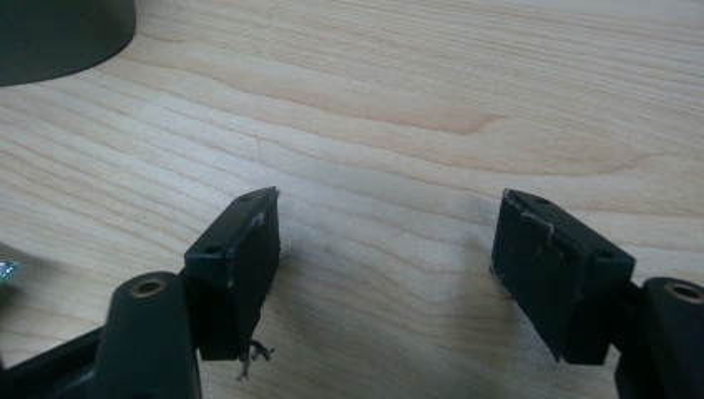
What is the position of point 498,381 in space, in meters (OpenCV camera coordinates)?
(0.037, 0.046, 0.090)

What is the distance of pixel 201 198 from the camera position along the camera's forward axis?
117mm

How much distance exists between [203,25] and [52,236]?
0.10 metres

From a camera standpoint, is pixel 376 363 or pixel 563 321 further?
pixel 376 363

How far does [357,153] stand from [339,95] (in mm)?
28

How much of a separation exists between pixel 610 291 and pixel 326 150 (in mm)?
90

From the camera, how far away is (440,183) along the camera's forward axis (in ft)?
0.39

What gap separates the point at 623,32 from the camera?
15.7cm

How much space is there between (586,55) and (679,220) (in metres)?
0.08

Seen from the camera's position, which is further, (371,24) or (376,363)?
(371,24)

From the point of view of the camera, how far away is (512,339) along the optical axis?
95 millimetres

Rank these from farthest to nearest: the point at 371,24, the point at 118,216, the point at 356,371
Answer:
the point at 371,24 → the point at 118,216 → the point at 356,371

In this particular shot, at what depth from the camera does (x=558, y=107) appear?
136 millimetres

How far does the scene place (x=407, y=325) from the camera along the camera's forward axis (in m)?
0.10

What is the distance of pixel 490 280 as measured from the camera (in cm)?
10.3

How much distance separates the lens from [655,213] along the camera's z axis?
114 millimetres

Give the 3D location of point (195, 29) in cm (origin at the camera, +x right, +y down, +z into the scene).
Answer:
(-6.9, -7.6, 15.9)
